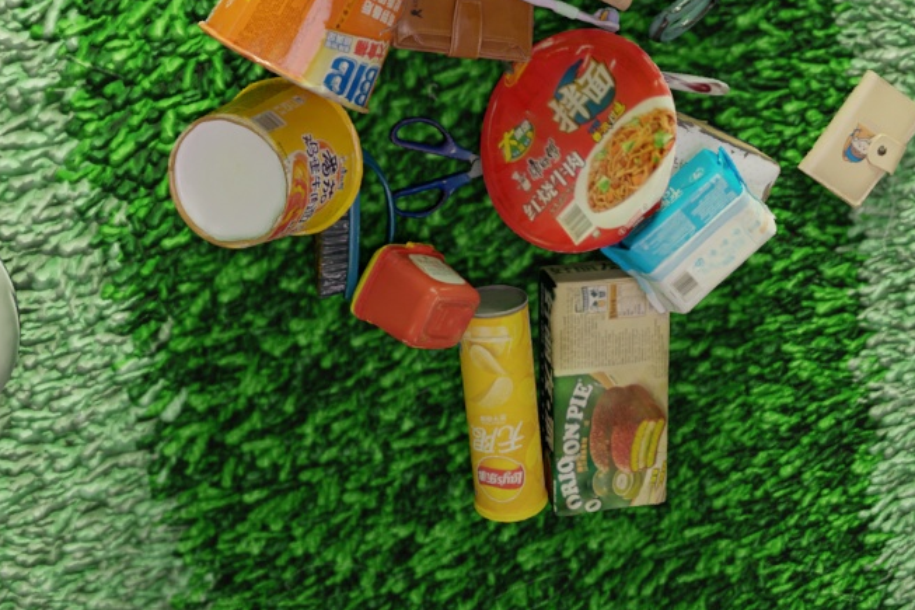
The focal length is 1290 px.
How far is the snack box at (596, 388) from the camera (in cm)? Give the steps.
Opposite edges: (602, 262), (602, 510)
Physical size parallel to the image plane ≈ 23.6 cm
Apparent size = 510 - 262 = 248 px
Distance from the camera = focal length × physical size / apparent size = 1290 × 23.6 / 248 = 122.8 cm
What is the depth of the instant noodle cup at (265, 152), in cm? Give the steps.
Opposite edges: (167, 165), (363, 165)
Physical size parallel to the image plane ≈ 16.0 cm
Apparent size = 363 - 167 = 196 px
Distance from the camera = focal length × physical size / apparent size = 1290 × 16.0 / 196 = 105.3 cm
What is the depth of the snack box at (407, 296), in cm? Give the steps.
Opposite edges: (367, 266), (469, 323)
Physical size parallel to the image plane ≈ 10.2 cm
Apparent size = √((469 - 367)² + (323 - 266)²) = 117 px
Distance from the camera = focal length × physical size / apparent size = 1290 × 10.2 / 117 = 112.5 cm
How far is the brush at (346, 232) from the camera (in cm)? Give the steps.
Opposite edges: (386, 178), (322, 298)
Physical size parallel to the image plane ≈ 12.0 cm
Apparent size = √((386 - 322)² + (298 - 178)²) = 136 px
Distance from the camera = focal length × physical size / apparent size = 1290 × 12.0 / 136 = 113.8 cm
